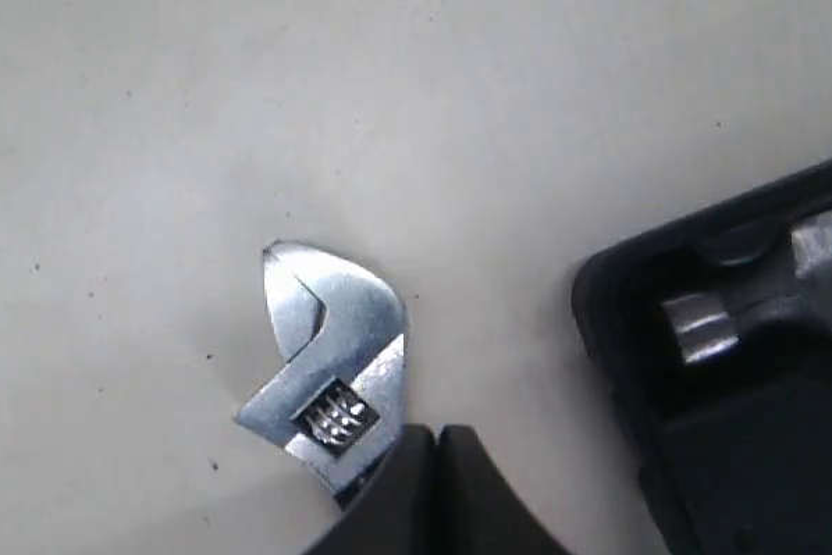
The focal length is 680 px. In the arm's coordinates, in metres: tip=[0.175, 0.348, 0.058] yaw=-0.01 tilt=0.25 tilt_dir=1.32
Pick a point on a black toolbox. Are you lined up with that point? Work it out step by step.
Black toolbox: at (753, 459)
Where the gripper would land: (405, 406)
Offset right in the picture: about 0.077 m
Offset up in the picture: about -0.004 m
Picture right, in the arm's axes = (cos(yaw), sin(yaw)) = (cos(-0.01), sin(-0.01)) = (1.000, -0.010)
Picture up, in the arm's axes = (-sin(yaw), cos(yaw)) = (0.010, 1.000)
Move = offset right * picture right + offset up * picture up = 0.077 * (1.000, -0.010) + (-0.004) * (0.010, 1.000) = (0.077, -0.005) m
New position = tip + move = (0.175, 0.348) + (0.077, -0.005) = (0.252, 0.343) m
Distance to move = sqrt(0.077^2 + (-0.005)^2) = 0.077 m
Lined up (within 0.02 m)? 0.077 >= 0.02, so no
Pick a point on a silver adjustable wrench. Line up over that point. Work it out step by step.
Silver adjustable wrench: at (327, 363)
Where the gripper would land: (405, 406)
Offset right in the picture: about -0.020 m
Offset up in the picture: about 0.011 m
Picture right, in the arm's axes = (cos(yaw), sin(yaw)) = (cos(-0.01), sin(-0.01)) = (1.000, -0.010)
Picture up, in the arm's axes = (-sin(yaw), cos(yaw)) = (0.010, 1.000)
Move = offset right * picture right + offset up * picture up = -0.020 * (1.000, -0.010) + 0.011 * (0.010, 1.000) = (-0.020, 0.011) m
New position = tip + move = (0.175, 0.348) + (-0.020, 0.011) = (0.155, 0.359) m
Distance to move = sqrt((-0.020)^2 + 0.011^2) = 0.023 m
Lined up already (within 0.02 m)? 0.023 >= 0.02, so no
